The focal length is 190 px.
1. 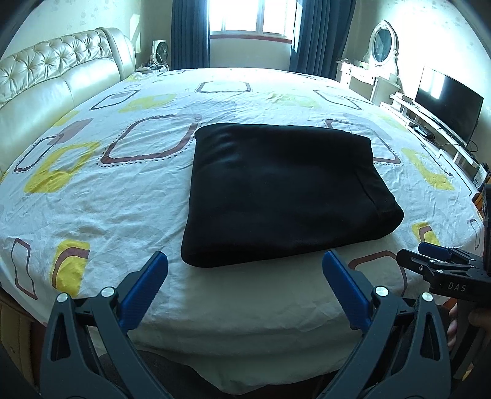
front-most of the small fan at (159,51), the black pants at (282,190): the black pants
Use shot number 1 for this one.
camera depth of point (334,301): 6 inches
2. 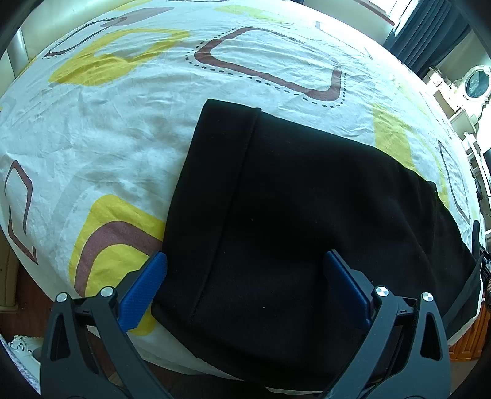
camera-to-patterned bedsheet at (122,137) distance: 5 inches
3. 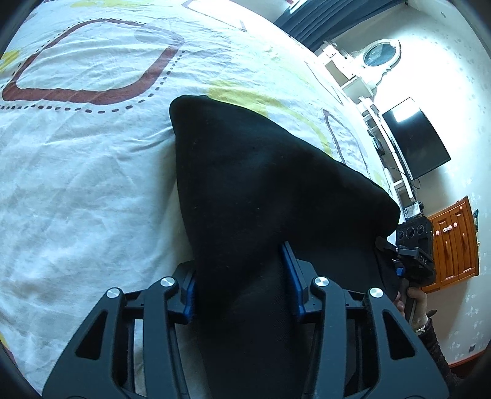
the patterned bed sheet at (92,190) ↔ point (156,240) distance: 2 inches
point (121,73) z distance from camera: 5 inches
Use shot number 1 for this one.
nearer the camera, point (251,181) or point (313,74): point (251,181)
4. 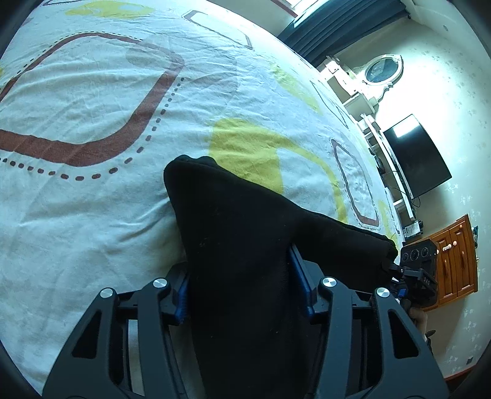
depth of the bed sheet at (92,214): 3 inches
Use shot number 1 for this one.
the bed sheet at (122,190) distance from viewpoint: 10 inches
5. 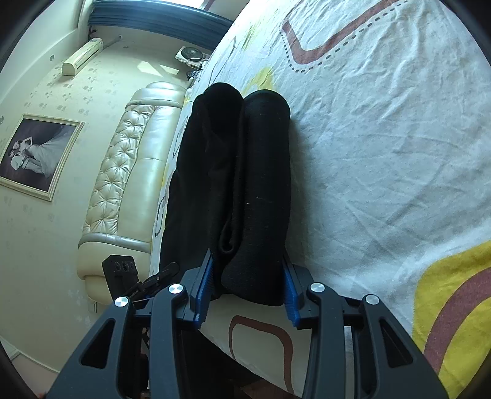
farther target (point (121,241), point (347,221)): point (121,241)
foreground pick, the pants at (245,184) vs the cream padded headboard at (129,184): the pants
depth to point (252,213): 4 inches
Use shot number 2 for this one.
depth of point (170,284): 4 inches
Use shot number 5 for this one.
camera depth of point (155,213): 43 inches
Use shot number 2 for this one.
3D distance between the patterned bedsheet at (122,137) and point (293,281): 7 inches
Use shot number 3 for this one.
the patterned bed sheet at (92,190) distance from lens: 3 inches
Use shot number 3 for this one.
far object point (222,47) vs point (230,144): point (222,47)
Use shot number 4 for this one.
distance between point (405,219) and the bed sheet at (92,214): 79 inches
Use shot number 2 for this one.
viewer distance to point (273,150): 4 inches
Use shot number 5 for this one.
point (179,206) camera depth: 10 inches
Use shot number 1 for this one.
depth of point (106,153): 13 inches
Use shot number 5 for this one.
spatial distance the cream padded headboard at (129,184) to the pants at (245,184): 51 inches
